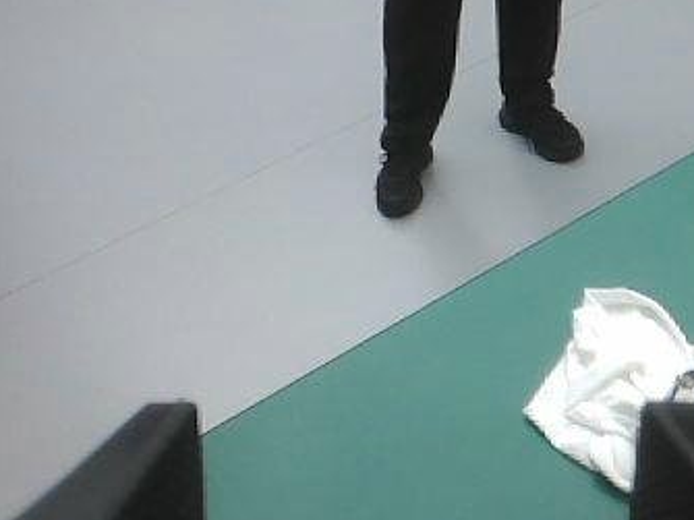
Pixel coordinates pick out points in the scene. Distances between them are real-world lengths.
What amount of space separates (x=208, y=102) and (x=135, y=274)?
2.311 ft

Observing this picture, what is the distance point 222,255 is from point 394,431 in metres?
1.563

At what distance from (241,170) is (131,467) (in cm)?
245.7

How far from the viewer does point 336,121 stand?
2.616 meters

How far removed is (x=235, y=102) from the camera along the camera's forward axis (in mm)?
2800

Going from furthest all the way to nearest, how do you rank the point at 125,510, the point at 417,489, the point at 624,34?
the point at 624,34
the point at 417,489
the point at 125,510

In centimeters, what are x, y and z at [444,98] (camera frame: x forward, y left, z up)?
(215.9, -20.7, 34.5)

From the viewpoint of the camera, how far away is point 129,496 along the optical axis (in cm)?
9.6

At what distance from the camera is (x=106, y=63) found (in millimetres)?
3149

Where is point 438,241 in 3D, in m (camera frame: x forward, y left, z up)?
(2.152, -0.192, 0.039)

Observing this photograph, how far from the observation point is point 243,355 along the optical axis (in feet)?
6.619

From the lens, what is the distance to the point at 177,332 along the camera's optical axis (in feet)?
6.955

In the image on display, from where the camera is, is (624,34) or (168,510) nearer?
(168,510)

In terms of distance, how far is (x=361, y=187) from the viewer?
7.771ft

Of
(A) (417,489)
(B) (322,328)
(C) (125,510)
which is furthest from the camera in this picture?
(B) (322,328)

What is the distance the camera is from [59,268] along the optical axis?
239.4cm

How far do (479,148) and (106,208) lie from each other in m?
0.920

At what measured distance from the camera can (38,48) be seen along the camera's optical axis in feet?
10.903

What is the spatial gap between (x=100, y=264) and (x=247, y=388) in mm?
612

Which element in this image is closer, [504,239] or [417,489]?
[417,489]

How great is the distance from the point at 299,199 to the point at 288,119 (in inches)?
14.64

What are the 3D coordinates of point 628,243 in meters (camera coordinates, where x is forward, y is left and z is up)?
(0.863, -0.241, 0.014)

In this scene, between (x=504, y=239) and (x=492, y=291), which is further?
(x=504, y=239)
